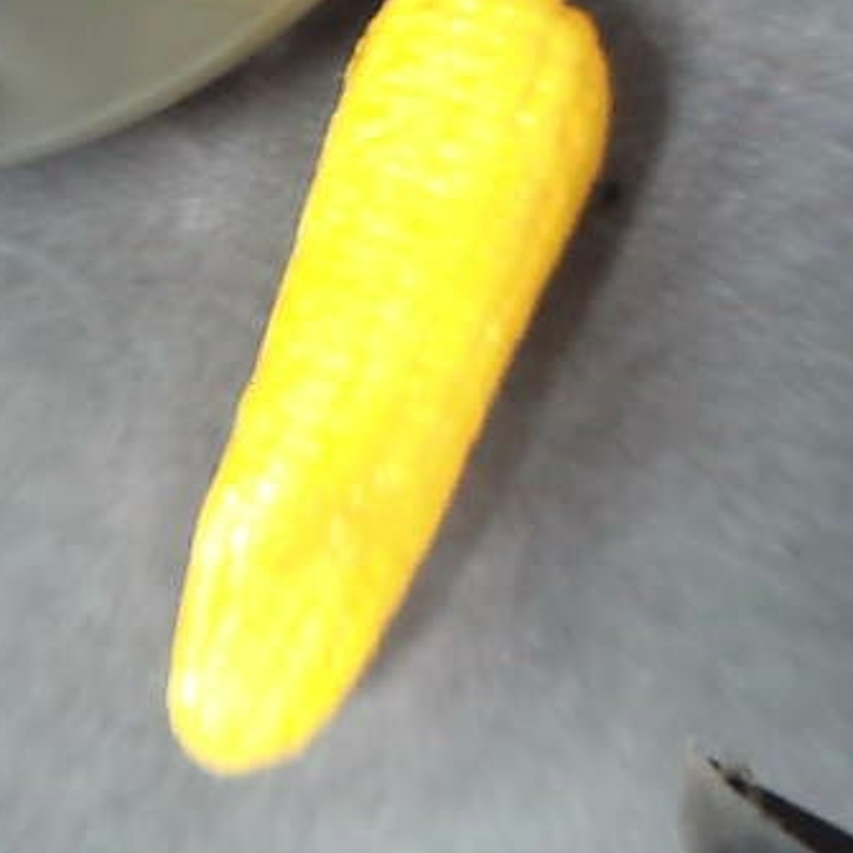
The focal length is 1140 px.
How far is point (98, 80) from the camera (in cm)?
17.2
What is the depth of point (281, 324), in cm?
17.8
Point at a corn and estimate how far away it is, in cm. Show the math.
Location: (469, 131)
Opposite edges: (267, 328), (487, 401)
Size in the image = sqrt((487 - 267)^2 + (401 - 328)^2) = 232 px
True size ≈ 3.6 cm
Depth = focal length * true size / size in the image = 1140 * 3.6 / 232 = 17.7 cm
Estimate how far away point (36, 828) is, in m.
0.227
